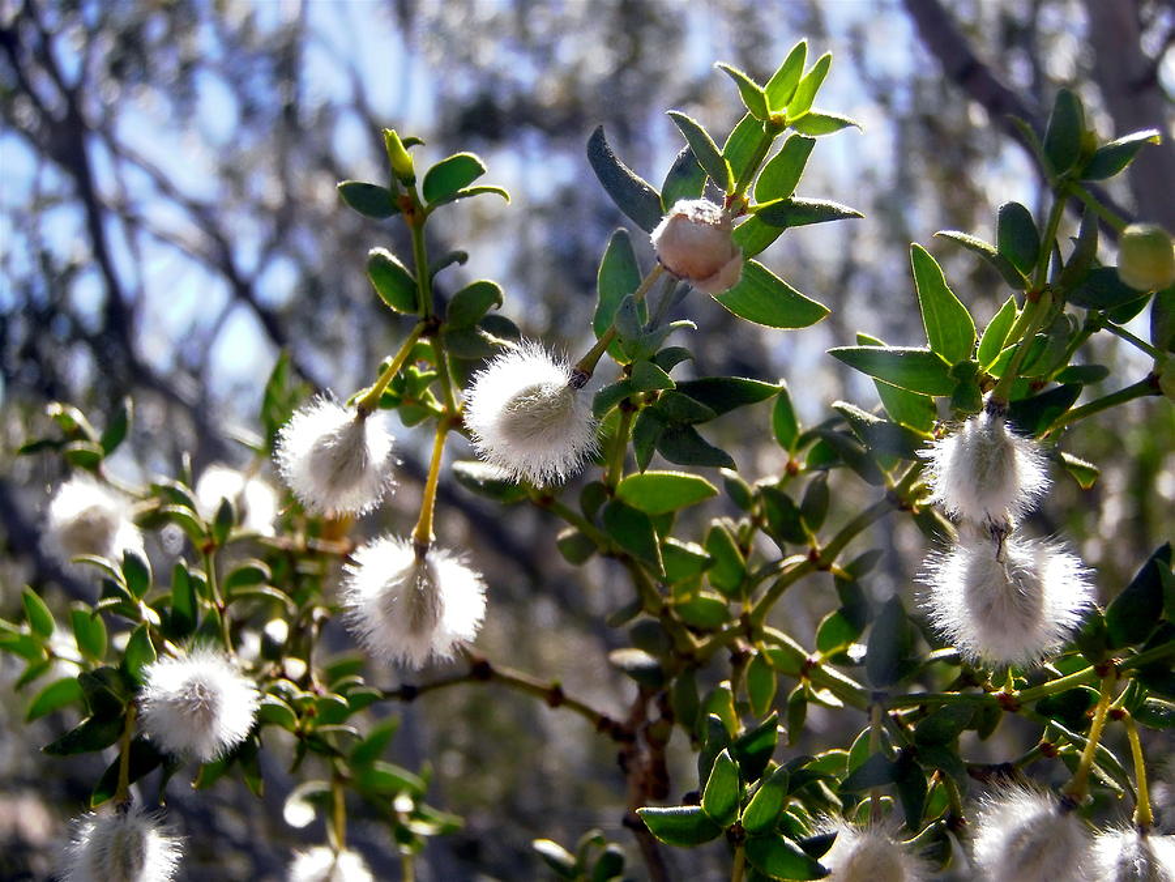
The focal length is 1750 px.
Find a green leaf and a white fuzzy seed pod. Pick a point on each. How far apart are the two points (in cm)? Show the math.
Green leaf: pixel (900, 367), depth ≈ 10.6 cm
White fuzzy seed pod: pixel (1005, 597), depth ≈ 10.5 cm
Difference across the image ≈ 1.5 cm
Depth difference = 10.6 − 10.5 = 0.1 cm
Straight-line distance = √(difference across the image² + depth difference²) = √(1.5² + 0.1²) = 1.5 cm
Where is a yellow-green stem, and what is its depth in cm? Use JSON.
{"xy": [1093, 741], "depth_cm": 10.2}
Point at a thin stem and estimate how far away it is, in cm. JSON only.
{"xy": [431, 489], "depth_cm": 11.4}
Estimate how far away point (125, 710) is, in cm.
11.5
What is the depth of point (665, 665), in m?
0.131
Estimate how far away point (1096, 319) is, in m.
0.103
